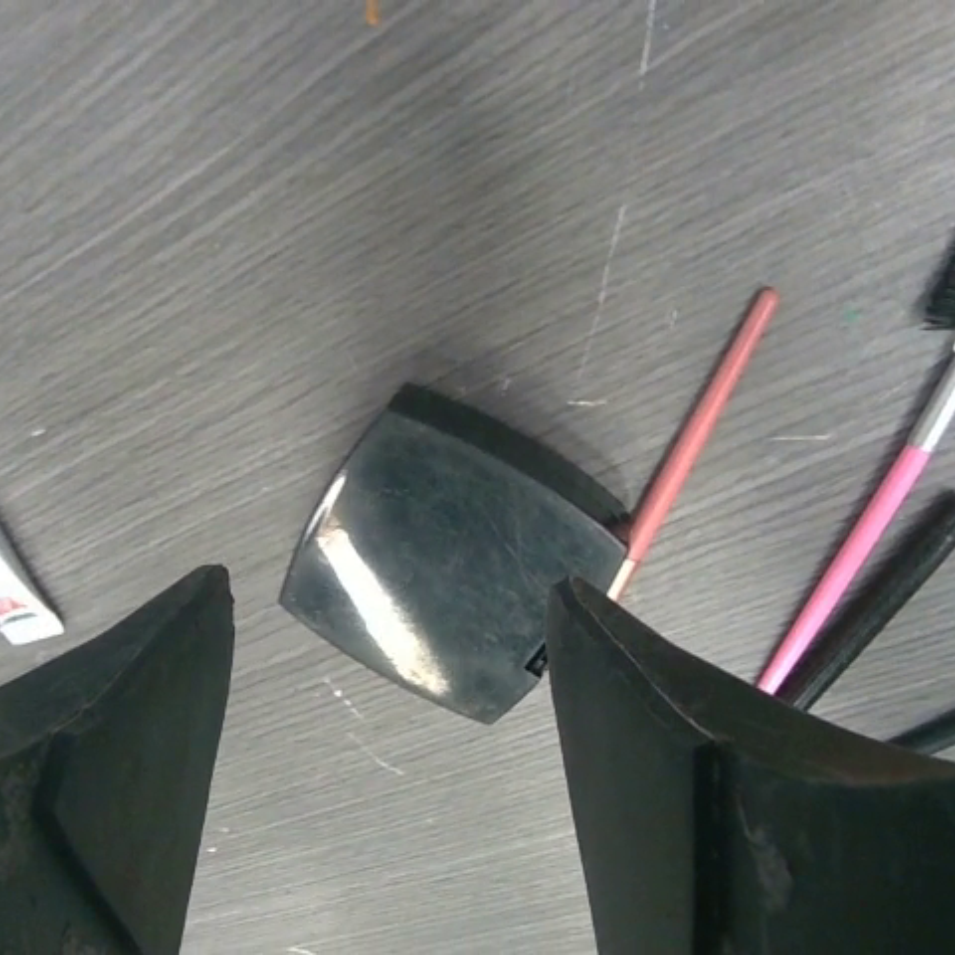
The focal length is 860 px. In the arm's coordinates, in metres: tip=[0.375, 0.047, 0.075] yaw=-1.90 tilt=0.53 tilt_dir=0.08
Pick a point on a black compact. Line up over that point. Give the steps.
Black compact: pixel (464, 518)
Spot straight below the gripper: (436, 494)
Error right in the image ≈ 0.007 m
Error up in the image ≈ -0.005 m
Image right, in the arm's axes = (cos(yaw), sin(yaw)) = (cos(-1.90), sin(-1.90)) = (-0.323, -0.946)
Image up, in the arm's axes = (-sin(yaw), cos(yaw)) = (0.946, -0.323)
Move = error right · image right + error up · image up = 0.007 · (-0.323, -0.946) + (-0.005) · (0.946, -0.323) = (-0.007, -0.005) m
Goal = tip + move = (0.375, 0.047) + (-0.007, -0.005) = (0.368, 0.042) m
Distance to move = √((-0.007)² + (-0.005)²) = 0.009 m
Lined up already (within 0.02 m)? 0.009 < 0.02, so yes
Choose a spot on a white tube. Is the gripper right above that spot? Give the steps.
White tube: pixel (30, 621)
Spot straight below the gripper: (436, 494)
Error right in the image ≈ -0.125 m
Error up in the image ≈ -0.058 m
Image right, in the arm's axes = (cos(yaw), sin(yaw)) = (cos(-1.90), sin(-1.90)) = (-0.323, -0.946)
Image up, in the arm's axes = (-sin(yaw), cos(yaw)) = (0.946, -0.323)
Move = error right · image right + error up · image up = -0.125 · (-0.323, -0.946) + (-0.058) · (0.946, -0.323) = (-0.014, 0.137) m
Goal = tip + move = (0.375, 0.047) + (-0.014, 0.137) = (0.361, 0.184) m
Distance to move = √((-0.014)² + 0.137²) = 0.138 m
Lined up (within 0.02 m)? 0.138 ≥ 0.02, so no
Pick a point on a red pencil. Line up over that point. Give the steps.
Red pencil: pixel (703, 418)
Spot straight below the gripper: (436, 494)
Error right in the image ≈ 0.056 m
Error up in the image ≈ 0.016 m
Image right, in the arm's axes = (cos(yaw), sin(yaw)) = (cos(-1.90), sin(-1.90)) = (-0.323, -0.946)
Image up, in the arm's axes = (-sin(yaw), cos(yaw)) = (0.946, -0.323)
Move = error right · image right + error up · image up = 0.056 · (-0.323, -0.946) + 0.016 · (0.946, -0.323) = (-0.003, -0.058) m
Goal = tip + move = (0.375, 0.047) + (-0.003, -0.058) = (0.372, -0.011) m
Distance to move = √((-0.003)² + (-0.058)²) = 0.058 m
Lined up already (within 0.02 m)? 0.058 ≥ 0.02, so no
